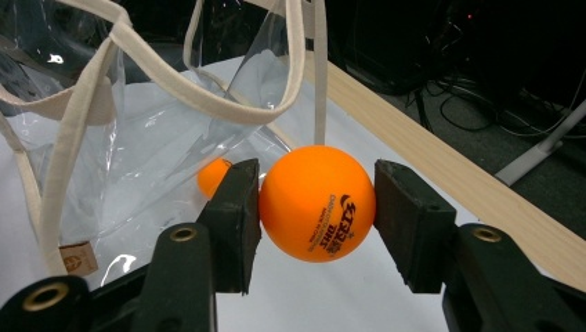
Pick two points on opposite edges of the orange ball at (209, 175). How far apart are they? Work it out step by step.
True size ≈ 3.6 cm
Edge pixels: (201, 190), (221, 157)
Apparent size = √((221 - 201)² + (190 - 157)²) = 39 px
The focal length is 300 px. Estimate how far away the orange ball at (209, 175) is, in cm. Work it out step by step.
Depth = focal length · true size / apparent size = 300 · 3.6 / 39 = 27.7 cm
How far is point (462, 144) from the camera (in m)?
1.37
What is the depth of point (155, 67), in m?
0.12
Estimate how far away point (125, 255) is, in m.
0.25
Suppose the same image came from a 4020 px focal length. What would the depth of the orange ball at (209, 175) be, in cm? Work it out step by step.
Depth = focal length · true size / apparent size = 4020 · 3.6 / 39 = 371.1 cm
